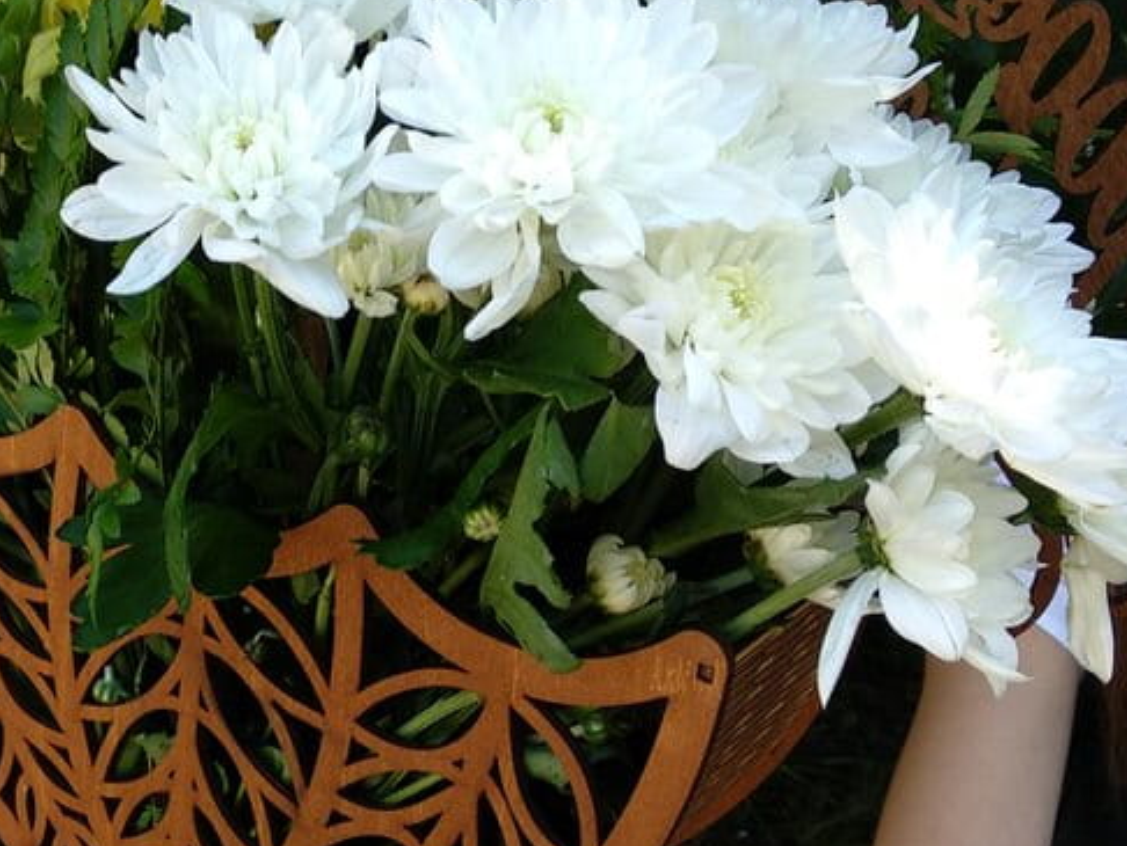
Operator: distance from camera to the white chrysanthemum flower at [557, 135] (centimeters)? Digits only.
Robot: 63.7
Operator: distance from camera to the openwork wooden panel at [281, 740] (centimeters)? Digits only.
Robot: 74.9
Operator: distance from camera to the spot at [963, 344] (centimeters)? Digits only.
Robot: 63.5
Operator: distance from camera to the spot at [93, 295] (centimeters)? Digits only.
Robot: 74.6
